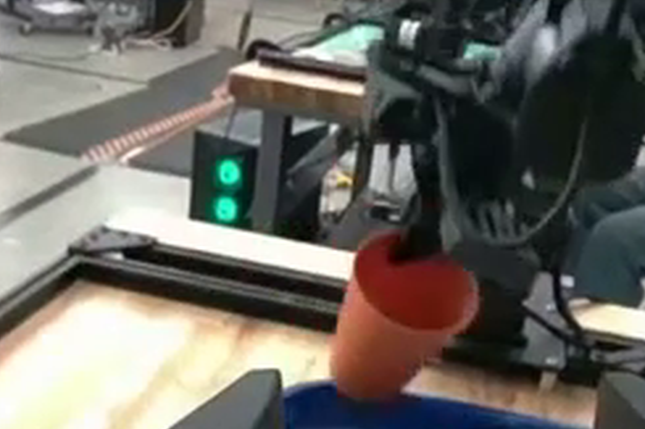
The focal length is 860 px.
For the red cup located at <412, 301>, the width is 7 centimetres.
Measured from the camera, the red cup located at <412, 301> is 52 centimetres away.
